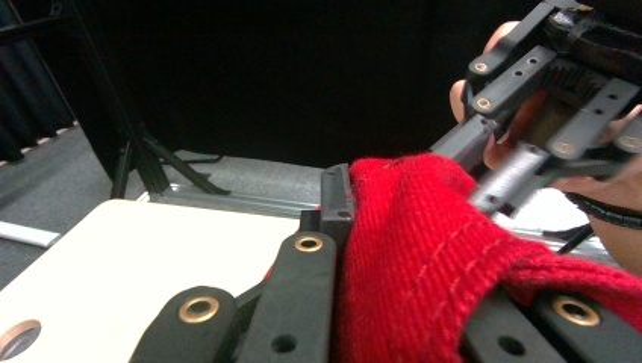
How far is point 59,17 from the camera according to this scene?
3.583 ft

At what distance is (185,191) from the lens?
1632mm

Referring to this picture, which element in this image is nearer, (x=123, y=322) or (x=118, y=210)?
(x=123, y=322)

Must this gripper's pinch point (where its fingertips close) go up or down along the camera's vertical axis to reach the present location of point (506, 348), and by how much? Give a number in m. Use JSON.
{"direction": "down", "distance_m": 0.020}

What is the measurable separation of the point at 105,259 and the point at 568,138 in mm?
553

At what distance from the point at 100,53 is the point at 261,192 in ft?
2.753

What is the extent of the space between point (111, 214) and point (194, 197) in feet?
3.482

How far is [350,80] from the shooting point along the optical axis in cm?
113.5

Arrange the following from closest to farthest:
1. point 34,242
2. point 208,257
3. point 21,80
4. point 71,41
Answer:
1. point 208,257
2. point 71,41
3. point 34,242
4. point 21,80

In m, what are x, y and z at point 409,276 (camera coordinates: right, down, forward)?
(0.017, 0.018, 0.063)

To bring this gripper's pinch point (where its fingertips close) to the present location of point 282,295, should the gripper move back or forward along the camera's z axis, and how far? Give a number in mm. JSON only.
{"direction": "back", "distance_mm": 50}

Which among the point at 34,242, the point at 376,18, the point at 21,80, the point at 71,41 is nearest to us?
the point at 376,18

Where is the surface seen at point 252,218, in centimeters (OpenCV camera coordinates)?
(-11.1, 5.9, 53.0)

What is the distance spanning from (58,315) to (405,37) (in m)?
1.041

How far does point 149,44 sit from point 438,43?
3.480 feet

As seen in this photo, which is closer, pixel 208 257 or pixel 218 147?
pixel 208 257

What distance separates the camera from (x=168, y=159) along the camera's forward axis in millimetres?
1472

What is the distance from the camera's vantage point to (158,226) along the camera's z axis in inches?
20.69

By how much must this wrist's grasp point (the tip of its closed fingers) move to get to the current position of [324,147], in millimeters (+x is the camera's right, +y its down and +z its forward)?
(4, -146, 1207)

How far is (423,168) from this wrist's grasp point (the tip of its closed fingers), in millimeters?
30

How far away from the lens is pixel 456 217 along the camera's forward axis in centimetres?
7.1

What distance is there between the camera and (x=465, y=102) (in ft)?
0.478

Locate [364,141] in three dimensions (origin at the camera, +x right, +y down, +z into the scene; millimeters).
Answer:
(163, -155, 1253)

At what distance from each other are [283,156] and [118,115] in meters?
0.688

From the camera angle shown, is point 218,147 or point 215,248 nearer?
point 215,248

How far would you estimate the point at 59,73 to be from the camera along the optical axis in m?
1.172

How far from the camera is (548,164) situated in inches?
4.42
